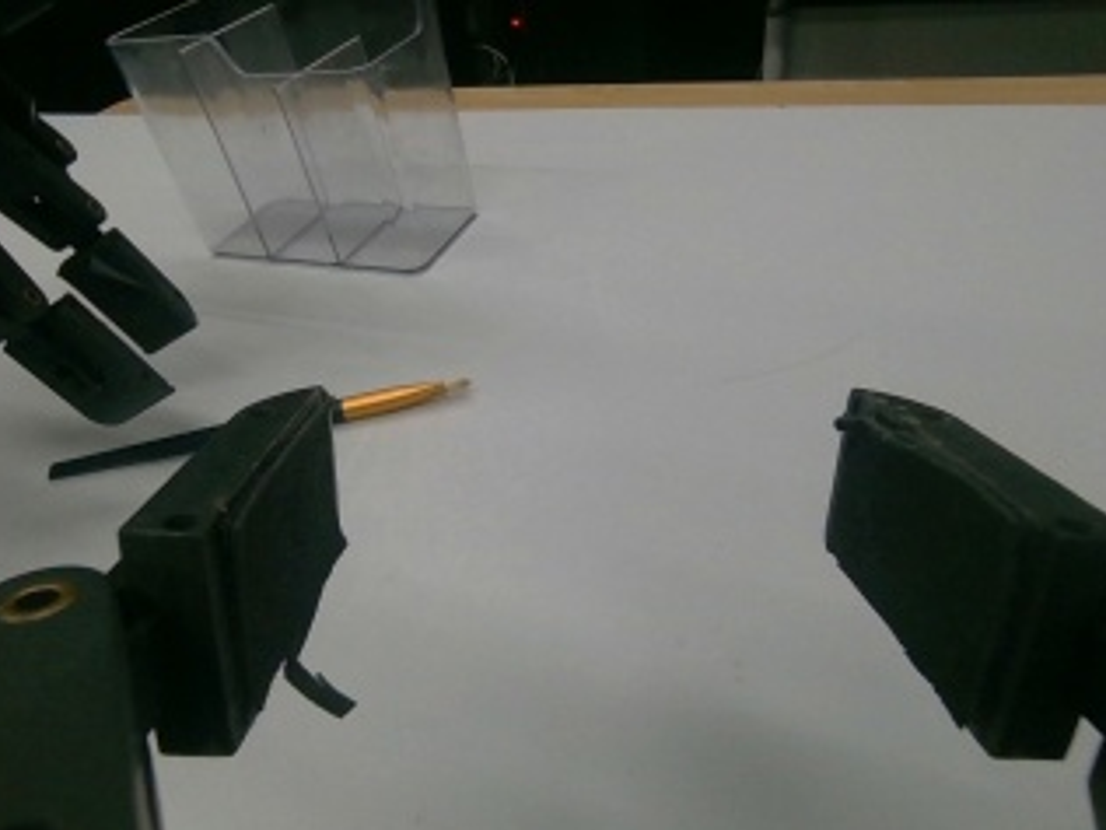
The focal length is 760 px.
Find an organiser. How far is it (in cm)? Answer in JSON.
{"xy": [292, 92], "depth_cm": 28.5}
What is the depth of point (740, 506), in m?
0.204
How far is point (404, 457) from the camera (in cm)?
24.2
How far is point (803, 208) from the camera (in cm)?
31.5
